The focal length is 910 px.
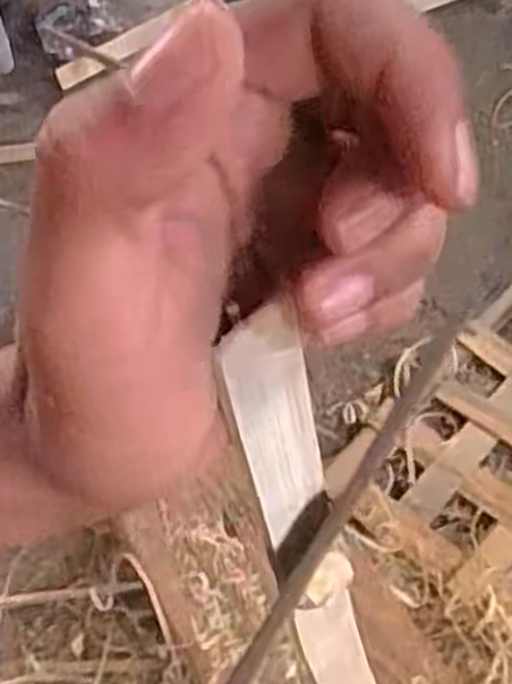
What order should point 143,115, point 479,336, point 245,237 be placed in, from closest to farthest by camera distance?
point 143,115
point 245,237
point 479,336

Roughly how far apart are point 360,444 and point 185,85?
500 millimetres

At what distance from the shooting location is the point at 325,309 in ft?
0.561

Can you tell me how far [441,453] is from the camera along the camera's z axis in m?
0.603

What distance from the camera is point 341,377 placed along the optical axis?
0.653 meters

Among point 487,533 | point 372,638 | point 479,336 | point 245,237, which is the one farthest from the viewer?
point 479,336

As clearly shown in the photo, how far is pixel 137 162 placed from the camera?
13.1 cm

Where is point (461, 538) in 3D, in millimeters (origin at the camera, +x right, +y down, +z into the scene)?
(128, 121, 573)

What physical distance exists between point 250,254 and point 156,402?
44 mm

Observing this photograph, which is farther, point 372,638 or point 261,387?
point 372,638

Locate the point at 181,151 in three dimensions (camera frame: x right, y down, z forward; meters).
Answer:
(-0.011, -0.028, 0.131)

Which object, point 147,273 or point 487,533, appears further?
point 487,533

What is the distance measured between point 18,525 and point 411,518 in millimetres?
414

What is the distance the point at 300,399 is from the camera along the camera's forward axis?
8.68 inches

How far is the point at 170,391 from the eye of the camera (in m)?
0.161

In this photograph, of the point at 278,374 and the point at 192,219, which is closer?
the point at 192,219

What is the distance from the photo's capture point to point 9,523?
0.646 ft

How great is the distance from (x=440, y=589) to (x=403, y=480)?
80mm

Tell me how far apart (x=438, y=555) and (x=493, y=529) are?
0.037 m

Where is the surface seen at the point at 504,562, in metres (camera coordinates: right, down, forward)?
(0.148, 0.129, 0.545)

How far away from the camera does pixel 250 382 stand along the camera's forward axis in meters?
0.197

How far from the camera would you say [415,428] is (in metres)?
0.622
